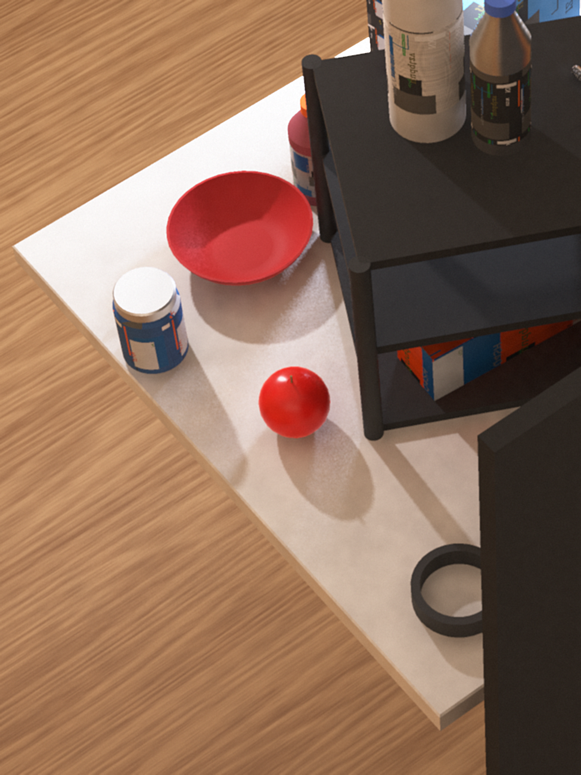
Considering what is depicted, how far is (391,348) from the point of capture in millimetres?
2307

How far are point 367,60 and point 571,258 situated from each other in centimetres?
28.9

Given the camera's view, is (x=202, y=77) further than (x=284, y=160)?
Yes

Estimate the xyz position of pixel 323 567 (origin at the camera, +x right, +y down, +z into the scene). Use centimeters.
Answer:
(3.3, 18.0, 232.0)

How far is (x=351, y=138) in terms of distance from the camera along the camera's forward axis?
7.533 feet

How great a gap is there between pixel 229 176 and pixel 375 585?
54.4cm

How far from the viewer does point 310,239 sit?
258.1cm

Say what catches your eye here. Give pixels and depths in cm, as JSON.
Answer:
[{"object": "jar", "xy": [150, 320], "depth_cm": 241.0}, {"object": "bowl", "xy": [240, 227], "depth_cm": 259.4}]

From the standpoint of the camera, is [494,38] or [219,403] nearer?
[494,38]

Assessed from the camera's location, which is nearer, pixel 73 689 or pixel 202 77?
pixel 73 689

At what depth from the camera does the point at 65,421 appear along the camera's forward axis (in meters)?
3.463

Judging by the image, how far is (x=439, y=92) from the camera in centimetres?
223.2

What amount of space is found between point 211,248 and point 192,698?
0.821 m

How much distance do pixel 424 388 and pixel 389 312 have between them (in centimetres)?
13.1

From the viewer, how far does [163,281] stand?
7.960 feet

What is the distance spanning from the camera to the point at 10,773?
3.113 meters

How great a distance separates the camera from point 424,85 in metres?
2.220

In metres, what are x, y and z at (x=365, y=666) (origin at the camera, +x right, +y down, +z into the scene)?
(0.102, 0.381, 3.169)
